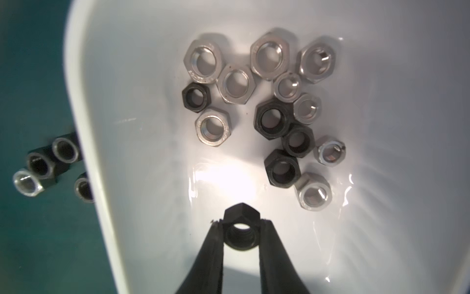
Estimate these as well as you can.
Does the darker nut @ (283, 180) have a width below 3.9cm?
yes

Could you work out how the darker nut @ (283, 180) must move to reach the small dark nut @ (299, 150), in terms of the camera's left/right, up/down and forward/back?
1.1cm right, 2.1cm up, 0.3cm back

